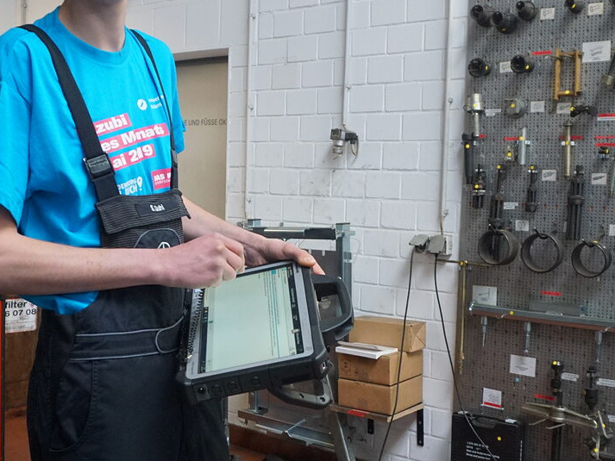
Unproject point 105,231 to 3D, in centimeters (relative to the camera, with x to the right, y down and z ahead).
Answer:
(-31, 0, 117)

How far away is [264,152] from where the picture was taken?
4.12 meters

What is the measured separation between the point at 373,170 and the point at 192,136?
4.47 feet

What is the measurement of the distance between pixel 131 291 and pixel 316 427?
9.35 ft

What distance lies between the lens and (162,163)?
1.29 metres

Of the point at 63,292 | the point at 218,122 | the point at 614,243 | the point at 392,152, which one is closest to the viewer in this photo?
the point at 63,292

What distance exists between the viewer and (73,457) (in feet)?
3.74

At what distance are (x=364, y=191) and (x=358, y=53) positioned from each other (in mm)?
676

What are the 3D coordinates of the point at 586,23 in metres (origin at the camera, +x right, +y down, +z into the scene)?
(1.12, -0.84, 3.11)

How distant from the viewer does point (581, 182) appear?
3.10 meters

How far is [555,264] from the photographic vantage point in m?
3.18

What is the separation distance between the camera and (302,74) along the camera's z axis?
393 centimetres

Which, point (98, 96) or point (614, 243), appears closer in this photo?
point (98, 96)

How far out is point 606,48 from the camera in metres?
3.07

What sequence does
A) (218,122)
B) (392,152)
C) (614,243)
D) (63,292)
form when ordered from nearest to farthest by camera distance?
(63,292) < (614,243) < (392,152) < (218,122)

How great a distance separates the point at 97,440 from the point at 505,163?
8.30 feet

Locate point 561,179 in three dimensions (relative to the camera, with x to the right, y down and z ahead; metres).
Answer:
(1.03, -0.21, 3.19)

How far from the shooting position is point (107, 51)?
4.12ft

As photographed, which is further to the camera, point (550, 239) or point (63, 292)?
point (550, 239)

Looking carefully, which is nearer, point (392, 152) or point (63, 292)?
point (63, 292)

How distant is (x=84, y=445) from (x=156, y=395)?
0.13 metres

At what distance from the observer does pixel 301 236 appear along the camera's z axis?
11.0ft

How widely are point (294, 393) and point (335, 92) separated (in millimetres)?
1481
